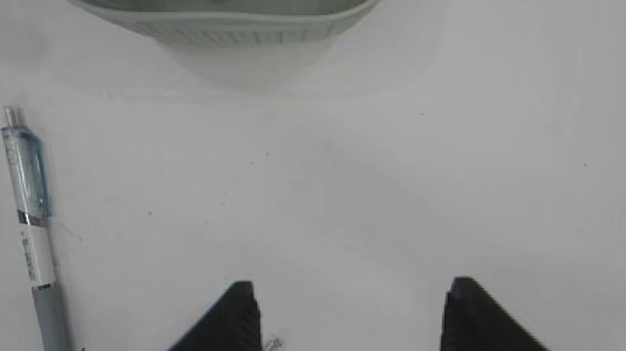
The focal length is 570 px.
Forward gap along the gripper's axis between gripper tips and the blue-grey pen? Tell me briefly. About 161 millimeters, forward only.
How much do the fingers need to go left or right to get in line with the blue-grey pen? Tell me briefly. My estimate is 159 millimeters to the left.
